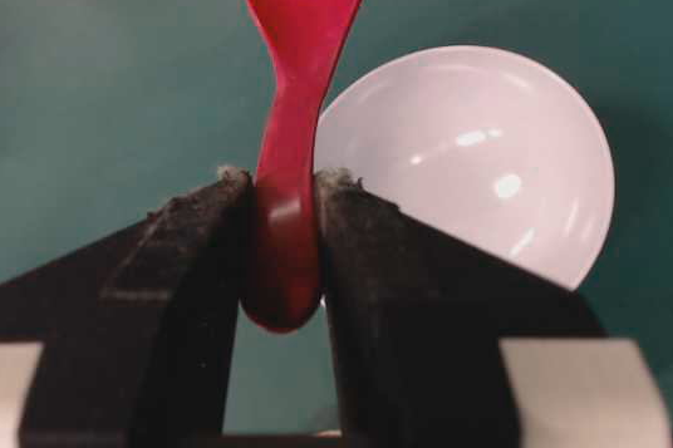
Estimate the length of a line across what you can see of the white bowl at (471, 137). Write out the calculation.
Actual size ≈ 13.8 cm
Opposite edges: (354, 83), (612, 204)
Size in pixels = √((612 − 354)² + (204 − 83)²) = 285 px
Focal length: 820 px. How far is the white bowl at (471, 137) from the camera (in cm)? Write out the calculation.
Distance = focal length × actual size / size in pixels = 820 × 13.8 / 285 = 39.7 cm
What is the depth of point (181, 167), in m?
0.526
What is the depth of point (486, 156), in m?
0.427
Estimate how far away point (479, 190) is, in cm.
42.6
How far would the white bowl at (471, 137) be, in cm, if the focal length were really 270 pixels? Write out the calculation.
Distance = focal length × actual size / size in pixels = 270 × 13.8 / 285 = 13.1 cm
